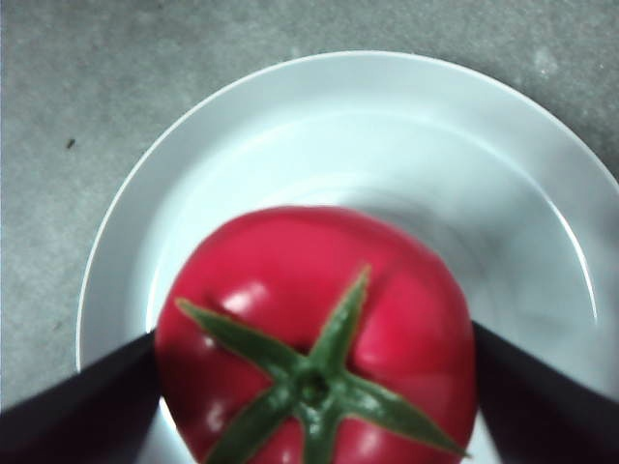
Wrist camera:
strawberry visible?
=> No
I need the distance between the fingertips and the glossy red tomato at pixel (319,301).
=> I'd put it at 32 mm.
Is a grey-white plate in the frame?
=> Yes
